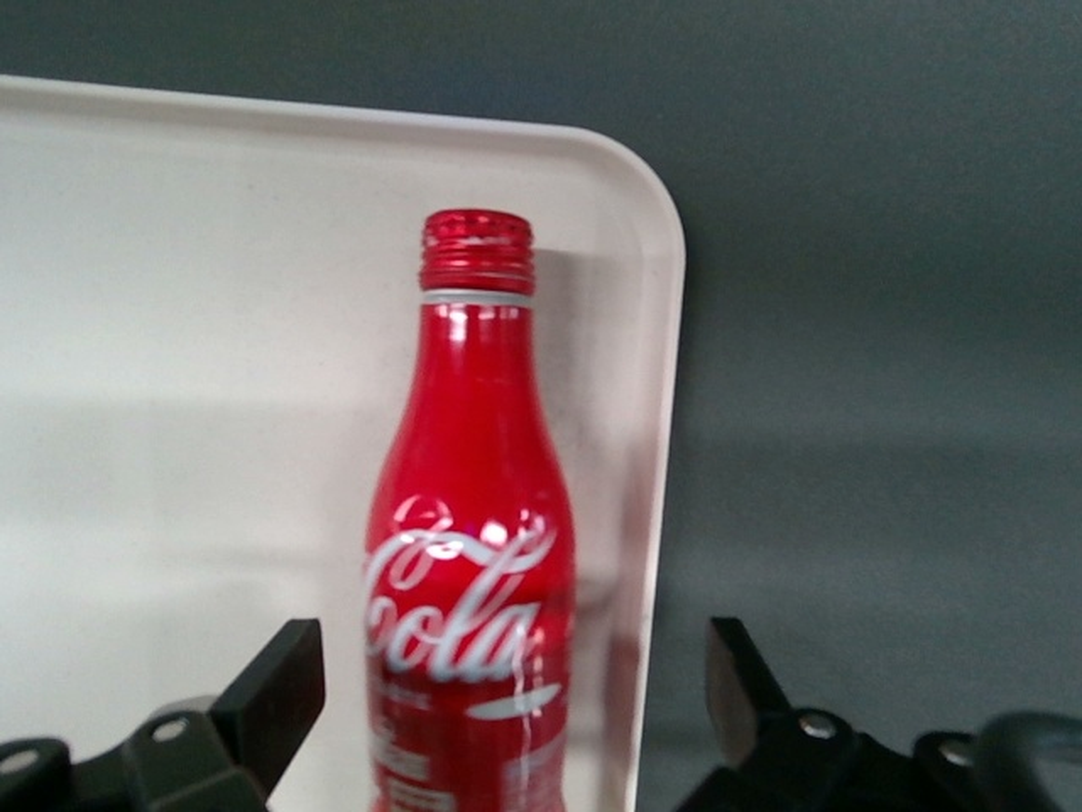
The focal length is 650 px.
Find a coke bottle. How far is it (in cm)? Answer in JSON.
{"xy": [470, 559], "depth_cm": 13.4}
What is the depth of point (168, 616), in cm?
19.1
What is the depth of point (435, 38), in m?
0.185
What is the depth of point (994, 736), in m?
0.193
